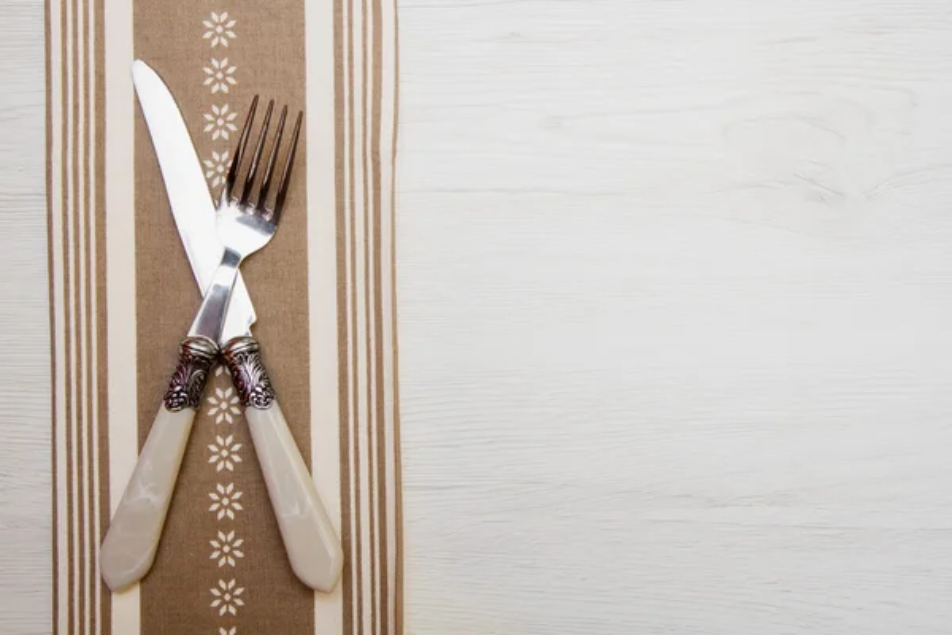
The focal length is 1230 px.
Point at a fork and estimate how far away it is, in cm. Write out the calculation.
Position in the image: (253, 391)
Edges: (134, 581), (257, 100)
Apparent size = √((257 - 134)² + (581 - 100)²) = 496 px
Physical size ≈ 21.1 cm
Depth = focal length × physical size / apparent size = 1230 × 21.1 / 496 = 52.3 cm
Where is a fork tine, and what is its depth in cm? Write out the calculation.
Position in the image: (287, 170)
Edges: (275, 221), (300, 111)
Apparent size = √((300 - 275)² + (221 - 111)²) = 113 px
Physical size ≈ 4.8 cm
Depth = focal length × physical size / apparent size = 1230 × 4.8 / 113 = 52.2 cm
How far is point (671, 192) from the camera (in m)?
0.552
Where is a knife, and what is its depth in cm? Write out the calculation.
Position in the image: (167, 437)
Edges: (148, 65), (310, 584)
Apparent size = √((310 - 148)² + (584 - 65)²) = 544 px
Physical size ≈ 23.2 cm
Depth = focal length × physical size / apparent size = 1230 × 23.2 / 544 = 52.5 cm
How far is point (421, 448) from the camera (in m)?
0.549
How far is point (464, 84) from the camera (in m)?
0.548
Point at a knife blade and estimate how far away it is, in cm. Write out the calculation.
Position in the image: (189, 191)
Edges: (138, 61), (240, 334)
Apparent size = √((240 - 138)² + (334 - 61)²) = 291 px
Physical size ≈ 12.5 cm
Depth = focal length × physical size / apparent size = 1230 × 12.5 / 291 = 52.8 cm
